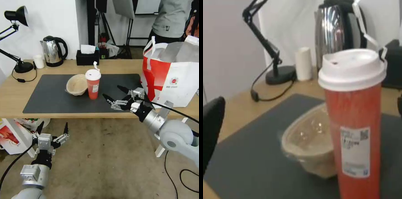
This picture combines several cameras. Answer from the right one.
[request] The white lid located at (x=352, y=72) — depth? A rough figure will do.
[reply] 26 cm
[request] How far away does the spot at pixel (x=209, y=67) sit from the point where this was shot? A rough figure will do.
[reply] 126 cm
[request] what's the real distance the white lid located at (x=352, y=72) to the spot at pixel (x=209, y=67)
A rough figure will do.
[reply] 119 cm
